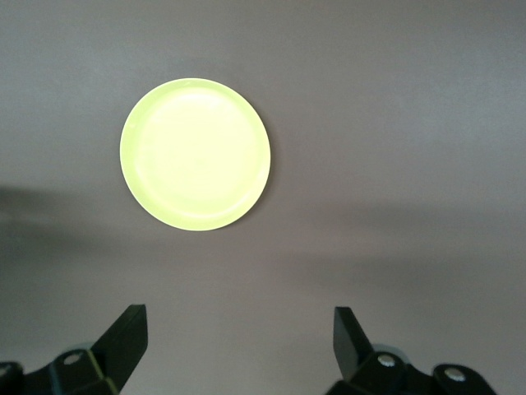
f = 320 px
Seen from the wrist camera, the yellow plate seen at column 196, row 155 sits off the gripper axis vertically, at 8.6 cm up.
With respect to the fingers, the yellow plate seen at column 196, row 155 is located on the left.
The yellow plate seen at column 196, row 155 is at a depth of 39.7 cm.
